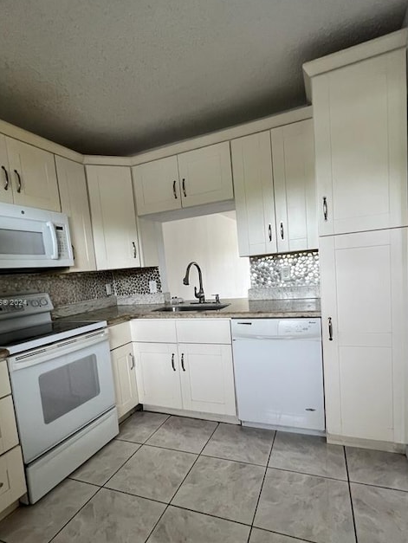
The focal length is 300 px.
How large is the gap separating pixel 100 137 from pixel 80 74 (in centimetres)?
84

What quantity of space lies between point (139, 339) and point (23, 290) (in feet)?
3.20

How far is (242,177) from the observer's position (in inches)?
94.5

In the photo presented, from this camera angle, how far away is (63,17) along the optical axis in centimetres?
146

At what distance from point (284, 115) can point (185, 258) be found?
256 centimetres

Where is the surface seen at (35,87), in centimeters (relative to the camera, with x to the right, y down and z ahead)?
(-103, -110, 192)

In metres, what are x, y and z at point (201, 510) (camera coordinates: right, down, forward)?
(-0.01, 1.22, 1.41)

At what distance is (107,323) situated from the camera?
7.18 ft

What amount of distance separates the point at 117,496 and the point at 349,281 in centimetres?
180

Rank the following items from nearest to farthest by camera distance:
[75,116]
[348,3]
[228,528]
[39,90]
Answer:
[228,528] → [348,3] → [39,90] → [75,116]

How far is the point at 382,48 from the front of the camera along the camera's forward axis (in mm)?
1711

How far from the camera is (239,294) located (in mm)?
4626

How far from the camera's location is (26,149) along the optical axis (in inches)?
83.3

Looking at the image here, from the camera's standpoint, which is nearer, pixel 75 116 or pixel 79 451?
pixel 79 451

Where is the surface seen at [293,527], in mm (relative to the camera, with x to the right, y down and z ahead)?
(412, 1189, 1282)

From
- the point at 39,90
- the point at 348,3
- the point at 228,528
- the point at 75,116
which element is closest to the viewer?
the point at 228,528

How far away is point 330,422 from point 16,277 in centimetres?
247

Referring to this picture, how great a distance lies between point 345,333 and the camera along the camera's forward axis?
182 centimetres

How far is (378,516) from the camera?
4.33 ft

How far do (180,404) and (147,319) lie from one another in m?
0.74

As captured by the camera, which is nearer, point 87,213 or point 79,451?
point 79,451

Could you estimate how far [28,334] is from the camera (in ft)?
5.99

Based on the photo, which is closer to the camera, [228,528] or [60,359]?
[228,528]
